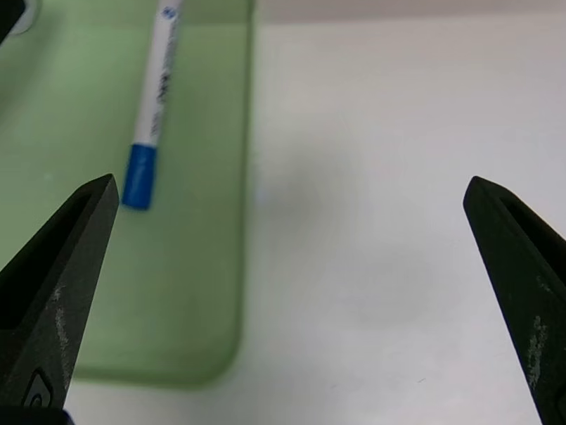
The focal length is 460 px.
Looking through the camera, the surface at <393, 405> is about 0.26 meters away.
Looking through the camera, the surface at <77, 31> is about 0.31 meters away.
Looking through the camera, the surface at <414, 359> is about 0.26 meters away.
